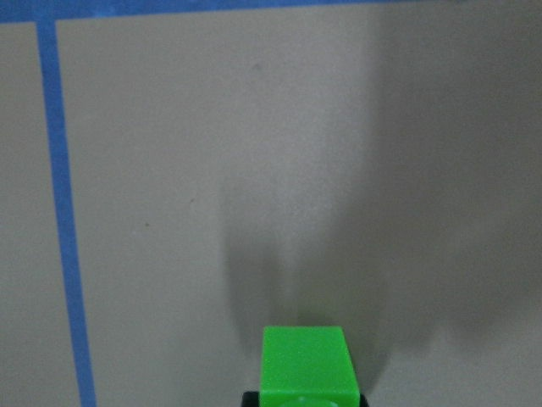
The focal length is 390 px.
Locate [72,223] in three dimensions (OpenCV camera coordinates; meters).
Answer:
(-0.094, 0.010, 0.184)

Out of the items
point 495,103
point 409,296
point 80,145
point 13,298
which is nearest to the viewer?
point 495,103

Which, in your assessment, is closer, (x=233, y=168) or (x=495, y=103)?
(x=495, y=103)

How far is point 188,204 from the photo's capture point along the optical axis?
0.549 feet

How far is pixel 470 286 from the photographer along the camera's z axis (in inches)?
5.74

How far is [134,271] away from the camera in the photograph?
18.2cm

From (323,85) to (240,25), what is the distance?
0.039 metres

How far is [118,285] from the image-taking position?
0.610 ft

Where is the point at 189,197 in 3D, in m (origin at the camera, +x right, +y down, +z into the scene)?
(-0.035, -0.002, 0.167)

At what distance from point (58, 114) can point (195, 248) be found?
0.085m

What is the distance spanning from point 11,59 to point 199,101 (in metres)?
0.091

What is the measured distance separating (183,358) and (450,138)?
0.150 metres

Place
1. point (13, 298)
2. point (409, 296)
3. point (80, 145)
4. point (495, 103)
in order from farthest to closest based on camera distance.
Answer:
1. point (13, 298)
2. point (80, 145)
3. point (409, 296)
4. point (495, 103)

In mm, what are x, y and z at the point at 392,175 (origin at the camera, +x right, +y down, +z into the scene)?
(44, -10, 144)

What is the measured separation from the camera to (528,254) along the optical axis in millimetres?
139

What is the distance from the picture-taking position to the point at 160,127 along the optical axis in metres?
0.163

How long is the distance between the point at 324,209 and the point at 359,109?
4.0cm

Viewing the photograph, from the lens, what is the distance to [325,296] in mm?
161

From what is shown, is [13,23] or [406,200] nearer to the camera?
[406,200]

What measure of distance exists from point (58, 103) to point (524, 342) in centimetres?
21.3

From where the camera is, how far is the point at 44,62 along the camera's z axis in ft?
0.555

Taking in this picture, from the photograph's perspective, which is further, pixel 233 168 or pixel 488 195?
pixel 233 168

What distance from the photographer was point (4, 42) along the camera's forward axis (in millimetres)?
172
